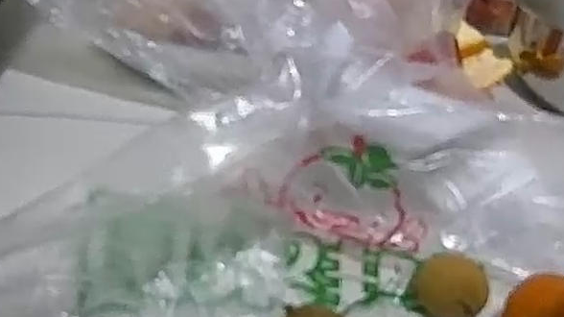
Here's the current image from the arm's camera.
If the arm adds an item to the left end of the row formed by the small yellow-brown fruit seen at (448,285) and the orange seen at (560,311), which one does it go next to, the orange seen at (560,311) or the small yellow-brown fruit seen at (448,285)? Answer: the small yellow-brown fruit
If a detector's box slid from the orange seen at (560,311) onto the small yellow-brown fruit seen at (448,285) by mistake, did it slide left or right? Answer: left
